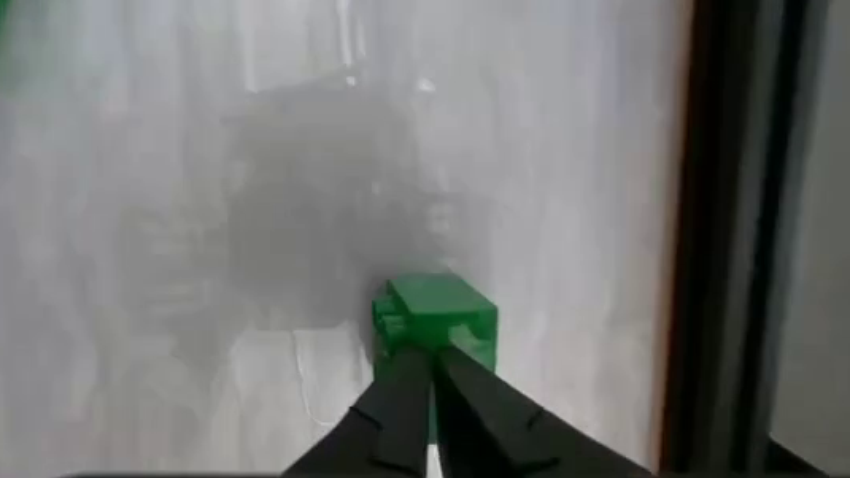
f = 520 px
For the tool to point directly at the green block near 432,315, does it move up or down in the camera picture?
up
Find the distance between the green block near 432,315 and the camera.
4.3 inches
